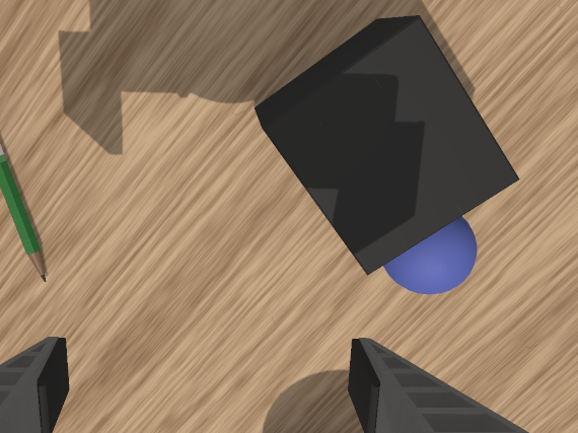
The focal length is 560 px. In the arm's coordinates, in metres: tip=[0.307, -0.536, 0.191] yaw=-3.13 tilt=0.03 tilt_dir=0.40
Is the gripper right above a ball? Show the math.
Ball: at (436, 261)
Going straight down, the gripper lands at: (215, 238)
Error right in the image ≈ 0.089 m
Error up in the image ≈ 0.007 m, after correcting for the viewing angle (in raw pixels, the point is below the landing spot)
Image right, in the arm's axes = (cos(yaw), sin(yaw)) = (cos(-3.13), sin(-3.13)) = (-1.000, -0.012)
Image up, in the arm's axes = (-sin(yaw), cos(yaw)) = (0.012, -1.000)
Move = error right * image right + error up * image up = 0.089 * (-1.000, -0.012) + 0.007 * (0.012, -1.000) = (-0.089, -0.008) m
Goal = tip + move = (0.307, -0.536) + (-0.089, -0.008) = (0.218, -0.544) m
Length of the move = sqrt((-0.089)^2 + (-0.008)^2) = 0.089 m
Lined up (within 0.02 m)? 0.089 >= 0.02, so no
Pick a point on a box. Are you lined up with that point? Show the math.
Box: at (385, 140)
Going straight down, the gripper lands at: (215, 238)
Error right in the image ≈ 0.060 m
Error up in the image ≈ 0.058 m
Image right, in the arm's axes = (cos(yaw), sin(yaw)) = (cos(-3.13), sin(-3.13)) = (-1.000, -0.012)
Image up, in the arm's axes = (-sin(yaw), cos(yaw)) = (0.012, -1.000)
Move = error right * image right + error up * image up = 0.060 * (-1.000, -0.012) + 0.058 * (0.012, -1.000) = (-0.059, -0.059) m
Goal = tip + move = (0.307, -0.536) + (-0.059, -0.059) = (0.248, -0.595) m
Length of the move = sqrt((-0.059)^2 + (-0.059)^2) = 0.083 m
Lined up (within 0.02 m)? 0.083 >= 0.02, so no
